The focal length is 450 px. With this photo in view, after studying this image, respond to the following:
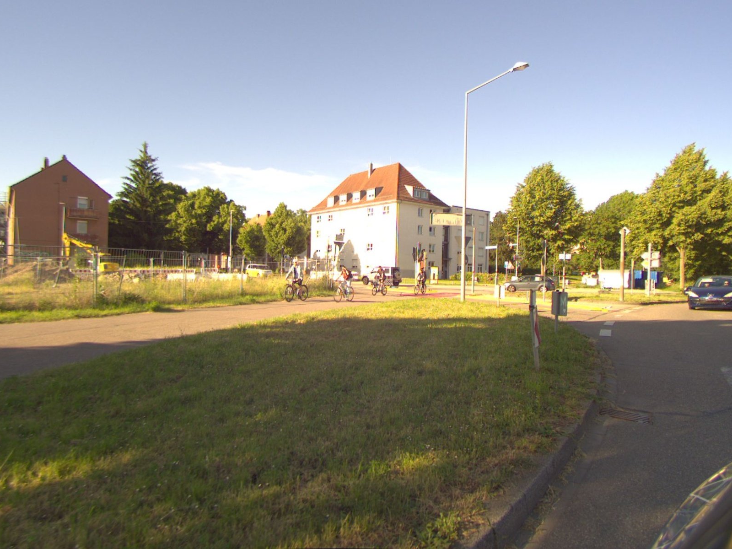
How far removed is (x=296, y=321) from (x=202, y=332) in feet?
9.44

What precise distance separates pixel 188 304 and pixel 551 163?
40183 mm

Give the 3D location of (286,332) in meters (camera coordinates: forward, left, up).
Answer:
(10.08, 1.79, -1.24)

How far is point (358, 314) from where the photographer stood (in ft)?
45.4

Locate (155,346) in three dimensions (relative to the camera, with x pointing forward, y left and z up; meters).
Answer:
(7.81, 3.71, -1.22)

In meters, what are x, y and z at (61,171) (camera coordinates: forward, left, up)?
(50.22, 35.12, 11.44)

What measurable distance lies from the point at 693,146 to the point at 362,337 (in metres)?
42.9

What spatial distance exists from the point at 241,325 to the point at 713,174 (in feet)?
139

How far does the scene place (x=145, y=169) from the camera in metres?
66.1

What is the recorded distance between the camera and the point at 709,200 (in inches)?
1467

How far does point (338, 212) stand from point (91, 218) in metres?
39.3

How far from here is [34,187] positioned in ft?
159

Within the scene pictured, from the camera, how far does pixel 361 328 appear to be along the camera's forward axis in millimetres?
10906

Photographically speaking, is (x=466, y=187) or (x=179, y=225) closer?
(x=466, y=187)

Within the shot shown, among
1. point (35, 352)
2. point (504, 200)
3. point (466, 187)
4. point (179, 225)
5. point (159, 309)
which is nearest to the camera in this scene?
point (35, 352)

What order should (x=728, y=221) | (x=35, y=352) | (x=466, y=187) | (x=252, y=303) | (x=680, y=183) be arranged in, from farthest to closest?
(x=680, y=183) → (x=728, y=221) → (x=466, y=187) → (x=252, y=303) → (x=35, y=352)

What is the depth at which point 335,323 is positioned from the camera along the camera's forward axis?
11489mm

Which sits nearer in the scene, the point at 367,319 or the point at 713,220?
the point at 367,319

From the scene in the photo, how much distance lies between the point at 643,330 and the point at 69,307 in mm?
15752

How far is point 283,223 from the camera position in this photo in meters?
69.0

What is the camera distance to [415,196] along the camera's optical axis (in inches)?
2794

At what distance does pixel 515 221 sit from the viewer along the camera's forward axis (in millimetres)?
47236
